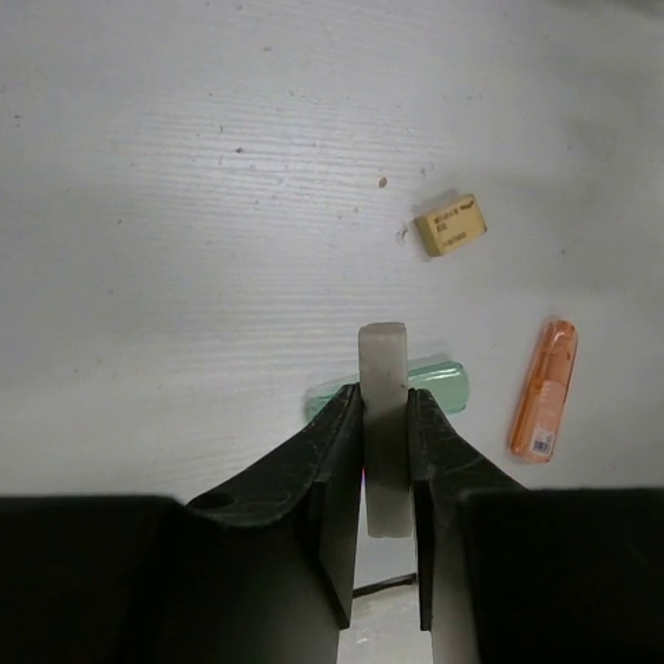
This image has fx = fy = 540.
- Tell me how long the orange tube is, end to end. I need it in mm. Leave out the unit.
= 85
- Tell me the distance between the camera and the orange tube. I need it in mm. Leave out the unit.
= 311
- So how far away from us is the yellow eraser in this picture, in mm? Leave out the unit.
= 278
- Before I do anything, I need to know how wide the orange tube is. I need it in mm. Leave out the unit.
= 24
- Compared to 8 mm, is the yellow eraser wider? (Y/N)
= Y.
